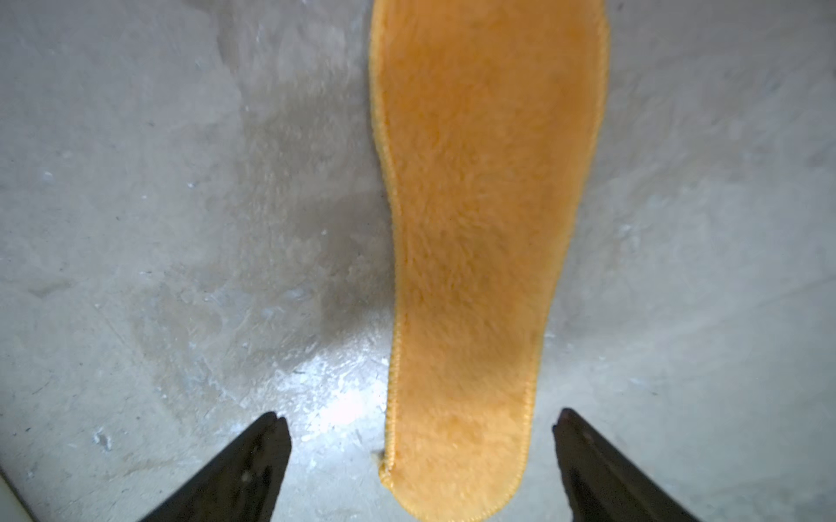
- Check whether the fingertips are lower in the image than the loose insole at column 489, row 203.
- Yes
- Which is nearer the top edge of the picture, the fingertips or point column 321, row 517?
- The fingertips
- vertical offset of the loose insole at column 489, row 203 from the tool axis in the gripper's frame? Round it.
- 0.06 m up
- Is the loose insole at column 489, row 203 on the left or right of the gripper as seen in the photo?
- Right
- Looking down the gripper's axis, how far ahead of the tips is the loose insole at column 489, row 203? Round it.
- About 0.04 m
